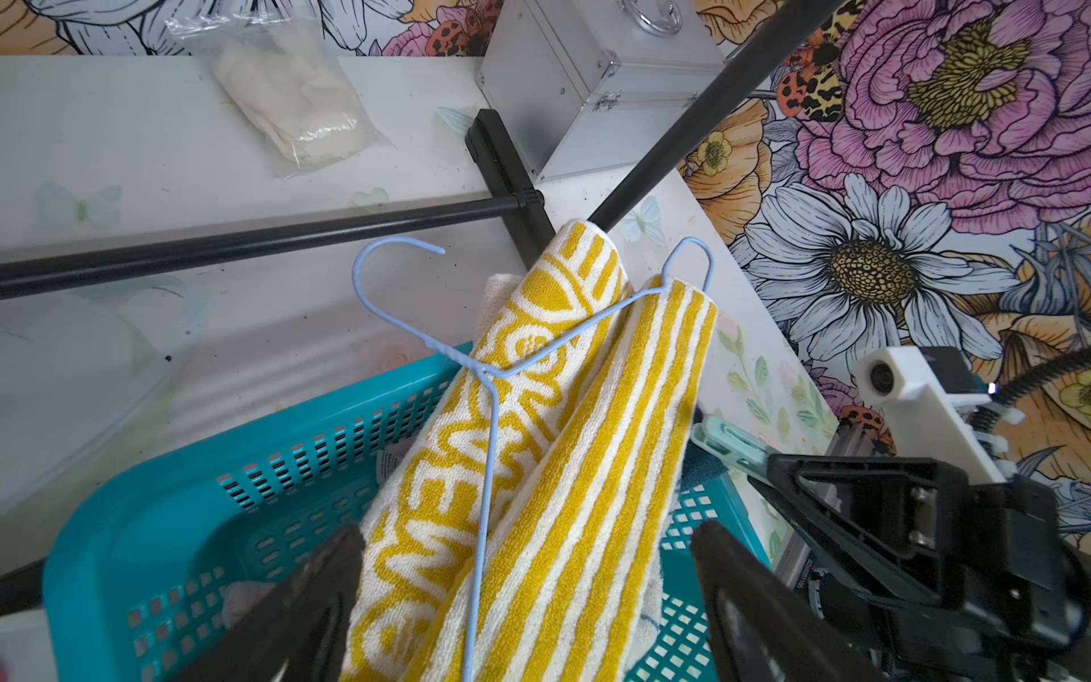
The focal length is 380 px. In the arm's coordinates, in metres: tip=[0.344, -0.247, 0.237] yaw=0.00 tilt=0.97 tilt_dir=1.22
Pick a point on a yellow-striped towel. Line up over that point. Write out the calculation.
Yellow-striped towel: at (596, 413)
Going straight down, the gripper lands at: (429, 528)
Offset right in the image ≈ 0.080 m
Offset up in the image ≈ 0.055 m
Image right, in the arm's axes = (cos(yaw), sin(yaw)) = (cos(0.00), sin(0.00)) = (1.000, 0.000)
Image up, in the arm's axes = (-sin(yaw), cos(yaw)) = (0.000, 1.000)
Move = offset right × image right + offset up × image up = 0.080 × (1.000, 0.000) + 0.055 × (0.000, 1.000) = (0.080, 0.055) m
Goal = tip + move = (0.344, -0.247) + (0.080, 0.055) = (0.424, -0.192) m
Distance to move = √(0.080² + 0.055²) = 0.097 m
Lined up to begin with (within 0.02 m)? 0.097 ≥ 0.02, so no
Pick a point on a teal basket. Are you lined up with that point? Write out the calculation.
Teal basket: at (225, 510)
Going straight down, the gripper lands at: (429, 528)
Offset right in the image ≈ -0.097 m
Offset up in the image ≈ 0.008 m
Image right, in the arm's axes = (cos(yaw), sin(yaw)) = (cos(0.00), sin(0.00)) = (1.000, 0.000)
Image up, in the arm's axes = (-sin(yaw), cos(yaw)) = (0.000, 1.000)
Move = offset right × image right + offset up × image up = -0.097 × (1.000, 0.000) + 0.008 × (0.000, 1.000) = (-0.097, 0.008) m
Goal = tip + move = (0.344, -0.247) + (-0.097, 0.008) = (0.247, -0.239) m
Distance to move = √((-0.097)² + 0.008²) = 0.097 m
Lined up (within 0.02 m)? 0.097 ≥ 0.02, so no
